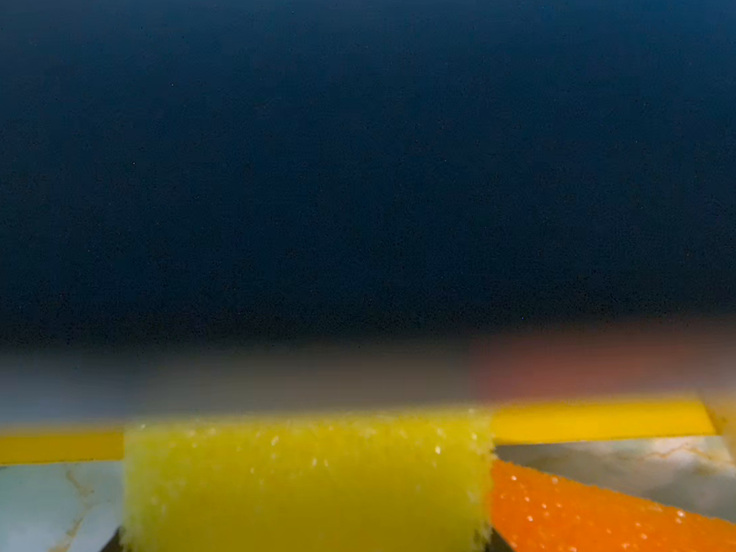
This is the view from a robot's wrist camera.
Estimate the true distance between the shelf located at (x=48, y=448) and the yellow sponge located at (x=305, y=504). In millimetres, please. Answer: ~92mm.
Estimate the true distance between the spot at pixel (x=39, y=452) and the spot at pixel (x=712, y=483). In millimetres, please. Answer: ~197mm.
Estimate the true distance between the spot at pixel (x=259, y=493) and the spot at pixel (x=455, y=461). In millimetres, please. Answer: ~35mm.
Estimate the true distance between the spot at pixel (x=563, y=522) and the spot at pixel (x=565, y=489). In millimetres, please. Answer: ~7mm.
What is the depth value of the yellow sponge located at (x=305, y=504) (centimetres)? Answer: ~7.9cm.
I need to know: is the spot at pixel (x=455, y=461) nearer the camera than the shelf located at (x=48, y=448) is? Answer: Yes.
